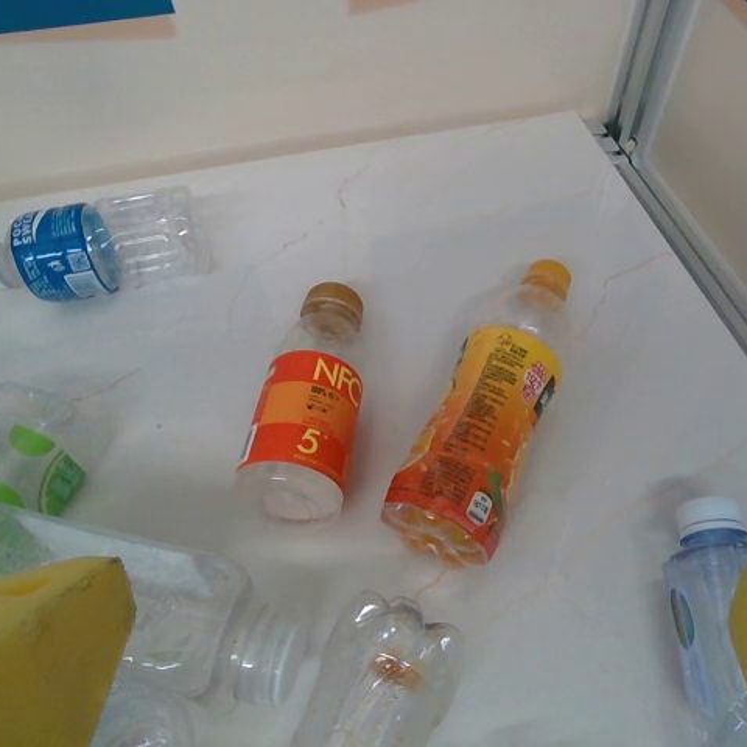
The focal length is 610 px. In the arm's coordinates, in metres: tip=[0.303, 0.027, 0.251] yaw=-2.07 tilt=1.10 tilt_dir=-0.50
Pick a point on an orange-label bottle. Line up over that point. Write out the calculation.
Orange-label bottle: pixel (305, 416)
Spot straight below the gripper: (429, 745)
Offset right in the image ≈ -0.065 m
Offset up in the image ≈ 0.144 m
Image right, in the arm's axes = (cos(yaw), sin(yaw)) = (cos(-2.07), sin(-2.07)) = (-0.479, -0.878)
Image up, in the arm's axes = (-sin(yaw), cos(yaw)) = (0.878, -0.479)
Move = offset right × image right + offset up × image up = -0.065 × (-0.479, -0.878) + 0.144 × (0.878, -0.479) = (0.158, -0.012) m
Target = tip + move = (0.303, 0.027) + (0.158, -0.012) = (0.461, 0.015) m
Distance to move = √(0.158² + (-0.012)²) = 0.158 m
Lined up to begin with (within 0.02 m)? 0.158 ≥ 0.02, so no
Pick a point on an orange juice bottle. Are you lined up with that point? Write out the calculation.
Orange juice bottle: pixel (450, 498)
Spot straight below the gripper: (429, 745)
Offset right in the image ≈ 0.010 m
Offset up in the image ≈ 0.098 m
Image right, in the arm's axes = (cos(yaw), sin(yaw)) = (cos(-2.07), sin(-2.07)) = (-0.479, -0.878)
Image up, in the arm's axes = (-sin(yaw), cos(yaw)) = (0.878, -0.479)
Move = offset right × image right + offset up × image up = 0.010 × (-0.479, -0.878) + 0.098 × (0.878, -0.479) = (0.081, -0.056) m
Target = tip + move = (0.303, 0.027) + (0.081, -0.056) = (0.384, -0.029) m
Distance to move = √(0.081² + (-0.056)²) = 0.098 m
Lined up (within 0.02 m)? 0.098 ≥ 0.02, so no
